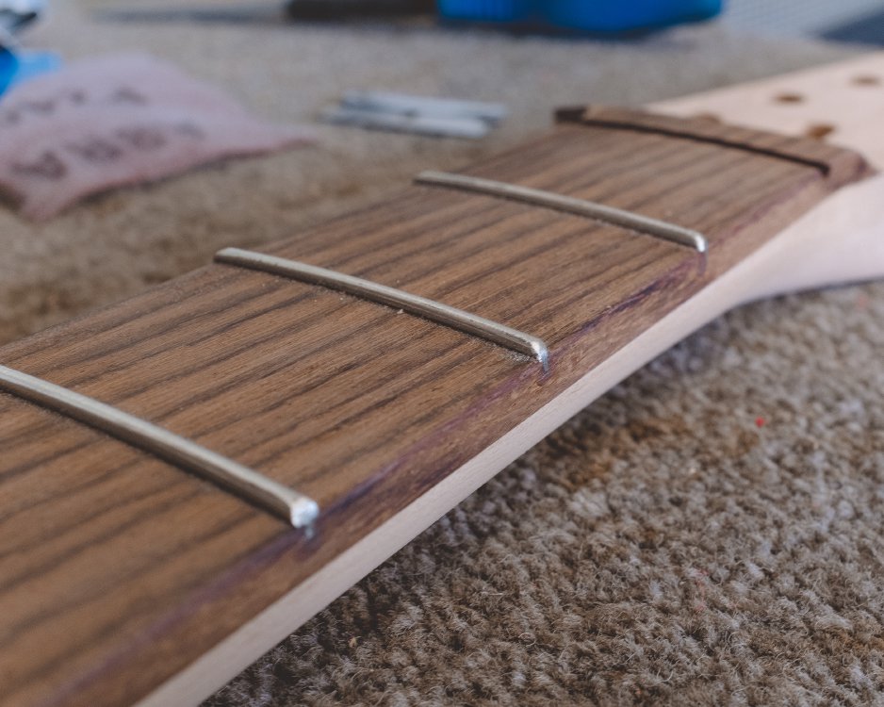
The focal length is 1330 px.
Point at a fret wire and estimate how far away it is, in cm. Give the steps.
Pixel: (390, 299)
Edge pixels: (221, 251), (546, 347)
Size in the image = sqrt((546 - 221)**2 + (347 - 251)**2) = 339 px
Actual size ~ 4.0 cm
Distance = focal length * actual size / size in the image = 1330 * 4.0 / 339 = 15.7 cm
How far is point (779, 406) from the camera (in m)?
0.185
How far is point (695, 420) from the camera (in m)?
0.182
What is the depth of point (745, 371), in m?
0.194
